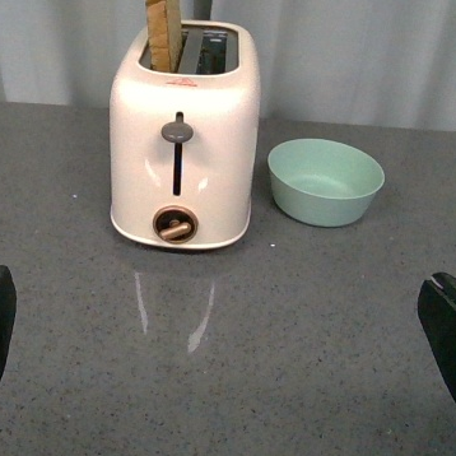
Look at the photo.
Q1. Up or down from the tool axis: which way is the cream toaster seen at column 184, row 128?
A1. Down.

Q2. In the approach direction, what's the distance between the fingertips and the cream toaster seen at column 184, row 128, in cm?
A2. 27.5 cm.

